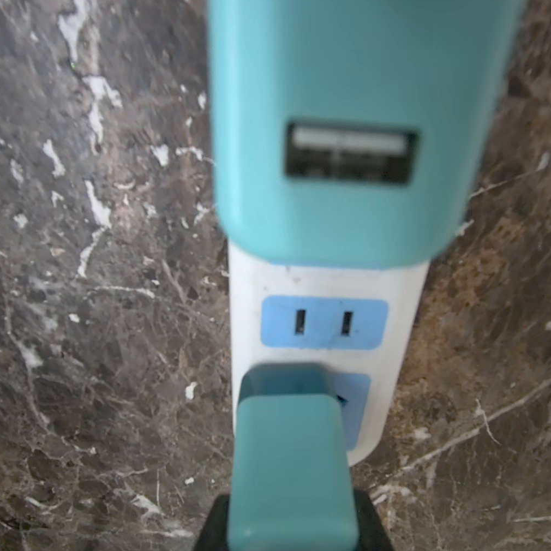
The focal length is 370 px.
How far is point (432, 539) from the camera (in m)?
0.22
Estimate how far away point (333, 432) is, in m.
0.08
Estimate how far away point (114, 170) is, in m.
0.10
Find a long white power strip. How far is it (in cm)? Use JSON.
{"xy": [331, 317], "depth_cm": 9.6}
